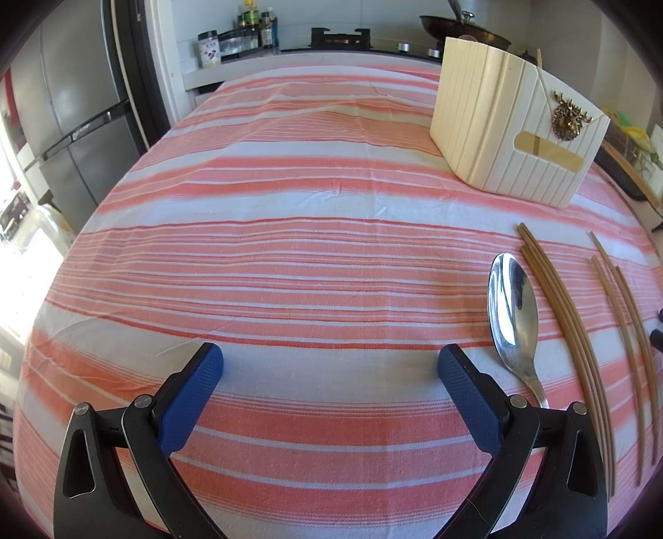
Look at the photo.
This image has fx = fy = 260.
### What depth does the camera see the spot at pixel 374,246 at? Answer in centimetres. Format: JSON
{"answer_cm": 14.6}

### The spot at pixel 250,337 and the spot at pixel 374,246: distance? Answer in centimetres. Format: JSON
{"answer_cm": 8.5}

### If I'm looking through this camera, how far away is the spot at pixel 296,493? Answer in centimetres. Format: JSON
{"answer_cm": 7.3}

